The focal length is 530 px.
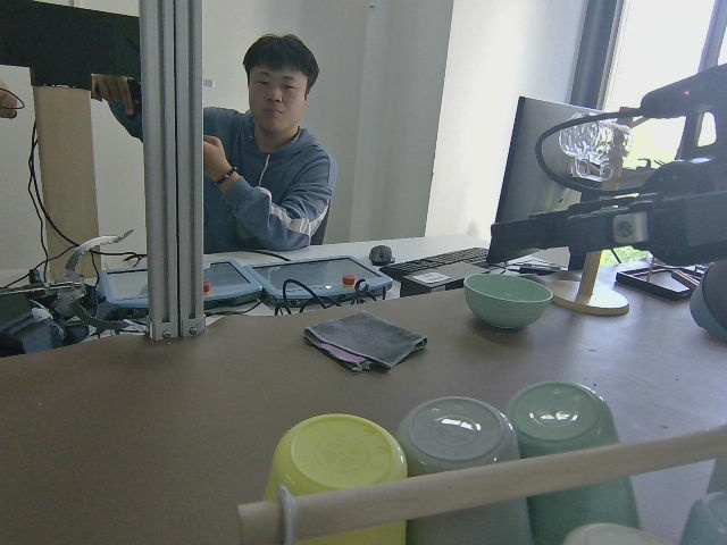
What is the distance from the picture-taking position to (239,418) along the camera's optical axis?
0.519 metres

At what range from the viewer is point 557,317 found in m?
0.872

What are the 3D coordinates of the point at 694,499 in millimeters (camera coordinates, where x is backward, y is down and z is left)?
(-461, 196, -290)

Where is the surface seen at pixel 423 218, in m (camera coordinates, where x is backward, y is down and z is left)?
(-2.451, -0.265, -0.274)

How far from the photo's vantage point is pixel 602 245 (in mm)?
306

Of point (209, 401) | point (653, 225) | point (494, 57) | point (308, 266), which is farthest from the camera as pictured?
point (494, 57)

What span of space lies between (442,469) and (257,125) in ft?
4.759

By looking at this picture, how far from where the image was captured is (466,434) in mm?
236

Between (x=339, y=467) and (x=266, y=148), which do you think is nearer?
(x=339, y=467)

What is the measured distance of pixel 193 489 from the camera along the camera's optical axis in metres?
0.420

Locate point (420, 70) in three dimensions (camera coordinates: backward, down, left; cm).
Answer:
(-231.8, -89.8, -24.9)

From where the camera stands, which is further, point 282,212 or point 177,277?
point 282,212

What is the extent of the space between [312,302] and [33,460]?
0.693 m

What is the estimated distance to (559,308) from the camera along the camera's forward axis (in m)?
0.916

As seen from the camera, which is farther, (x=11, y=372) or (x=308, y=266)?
(x=308, y=266)

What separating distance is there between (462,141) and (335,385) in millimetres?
2029

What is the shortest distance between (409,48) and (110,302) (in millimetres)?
1866

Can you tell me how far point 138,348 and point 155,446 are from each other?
20.4cm

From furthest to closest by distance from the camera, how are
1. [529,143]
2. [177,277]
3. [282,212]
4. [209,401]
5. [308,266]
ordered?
[282,212]
[308,266]
[529,143]
[177,277]
[209,401]

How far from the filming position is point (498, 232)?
1.207ft

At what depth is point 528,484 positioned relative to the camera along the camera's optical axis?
0.204 metres

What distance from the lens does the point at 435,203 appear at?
2.432 metres

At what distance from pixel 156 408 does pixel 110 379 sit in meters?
0.079
